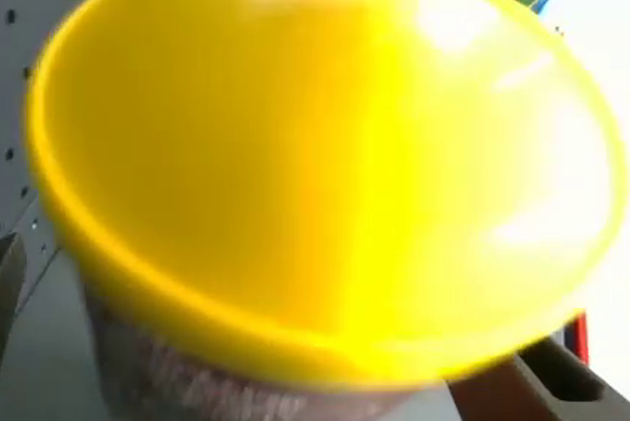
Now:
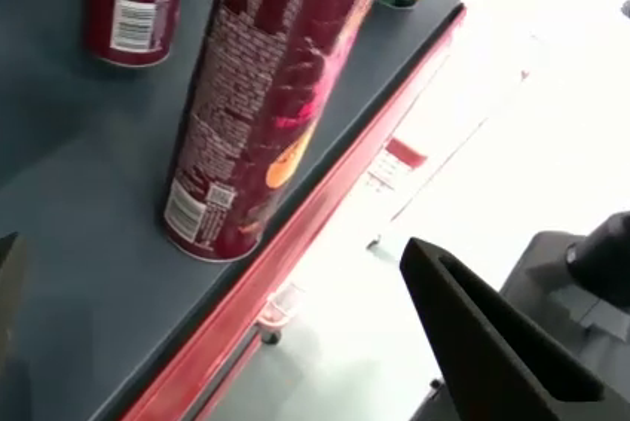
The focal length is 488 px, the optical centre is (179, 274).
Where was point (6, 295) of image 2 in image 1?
on the gripper
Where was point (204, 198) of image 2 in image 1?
out of view
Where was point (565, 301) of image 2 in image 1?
out of view
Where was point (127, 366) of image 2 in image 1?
out of view
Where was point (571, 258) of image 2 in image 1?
out of view
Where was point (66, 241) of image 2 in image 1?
out of view
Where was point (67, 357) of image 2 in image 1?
out of view
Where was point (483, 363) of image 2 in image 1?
on the gripper
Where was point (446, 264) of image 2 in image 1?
on the gripper
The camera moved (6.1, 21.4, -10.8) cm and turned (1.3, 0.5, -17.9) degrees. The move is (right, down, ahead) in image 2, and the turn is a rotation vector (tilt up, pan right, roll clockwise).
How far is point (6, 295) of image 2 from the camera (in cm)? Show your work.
Match in image 1: it moves with the camera, so can't triangulate
Estimated depth ≈ 10.9 cm
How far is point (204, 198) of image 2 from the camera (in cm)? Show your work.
Match in image 1: out of view, so can't triangulate
Estimated depth ≈ 24.8 cm
